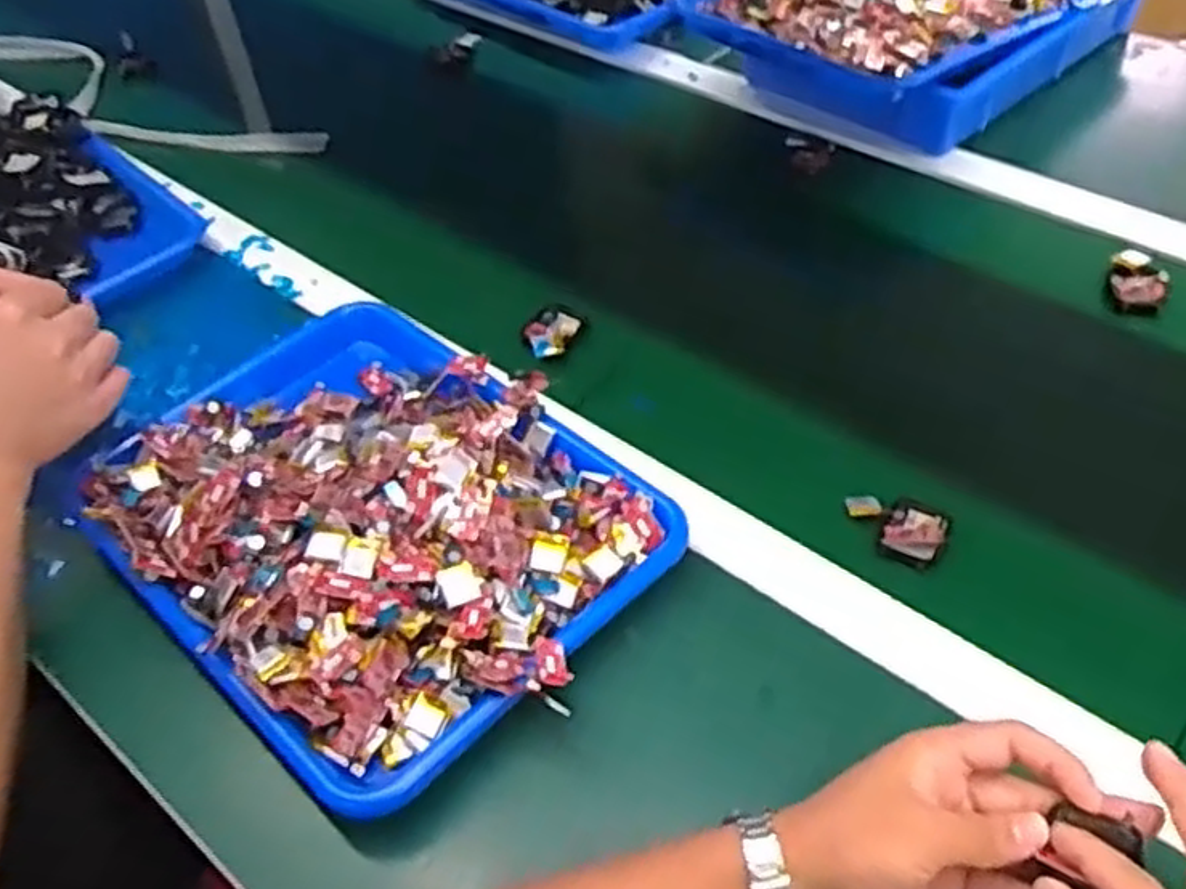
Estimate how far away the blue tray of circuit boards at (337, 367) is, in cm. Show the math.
Edge pixels: (250, 732), (581, 436)
True size ≈ 26.7 cm
Apparent size = √((581 − 250)² + (732 − 436)²) = 444 px
Focal length ≈ 1020 px
Depth = focal length × true size ÷ apparent size = 1020 × 26.7 ÷ 444 = 61.3 cm
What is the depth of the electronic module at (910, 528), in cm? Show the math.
Edge pixels: (882, 518), (947, 545)
True size ≈ 4.2 cm
Apparent size = √((947 − 882)² + (545 − 518)²) = 70 px
Depth = focal length × true size ÷ apparent size = 1020 × 4.2 ÷ 70 = 61.2 cm
